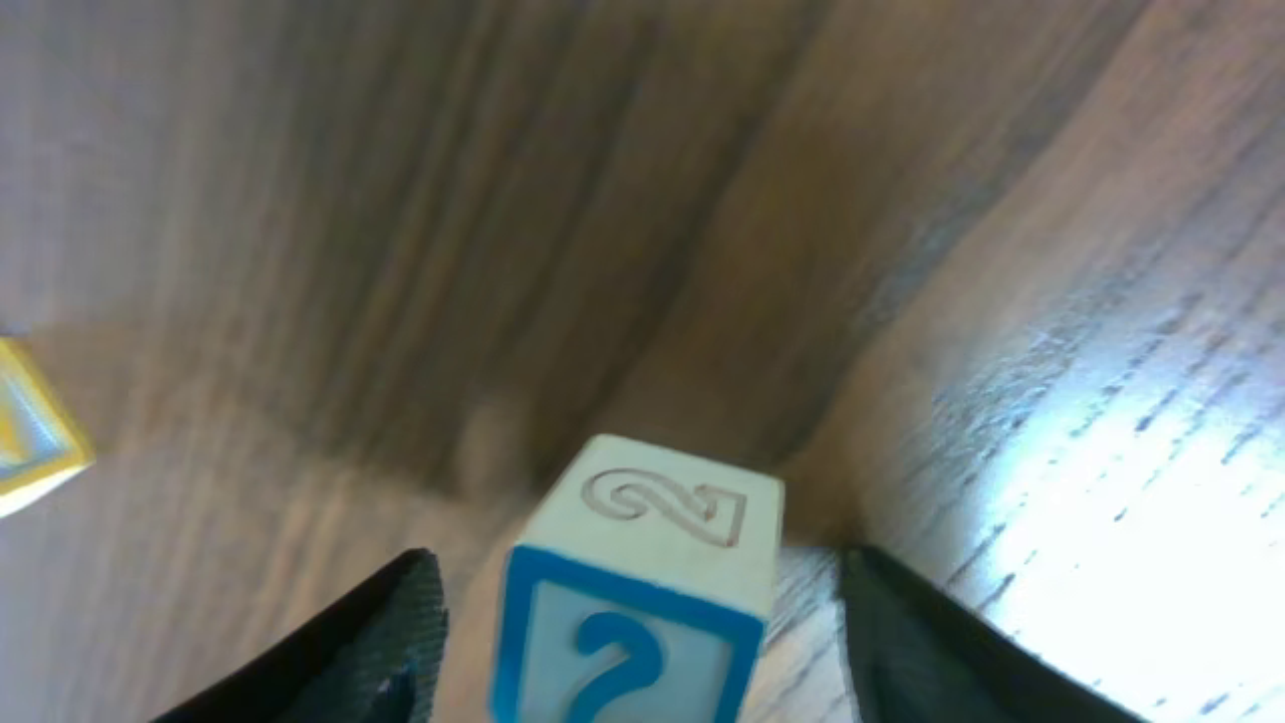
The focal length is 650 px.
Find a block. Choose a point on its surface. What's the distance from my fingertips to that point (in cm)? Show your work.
Where the fingertips would meet: at (635, 598), depth ~ 9.5 cm
Block: at (639, 575), depth ~ 6.8 cm
Forward = object depth - fingertip depth = 6.8 - 9.5 = -2.7 cm
Right of the fingertips ~ 0.1 cm
Down from the fingertips ~ -1.2 cm
Distance = sqrt(forward**2 + right**2 + down**2) = sqrt((-2.7)**2 + 0.1**2 + (-1.2)**2) = 3.0 cm
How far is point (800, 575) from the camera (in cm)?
9.9
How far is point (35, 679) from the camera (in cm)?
16.5
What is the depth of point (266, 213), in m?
0.105
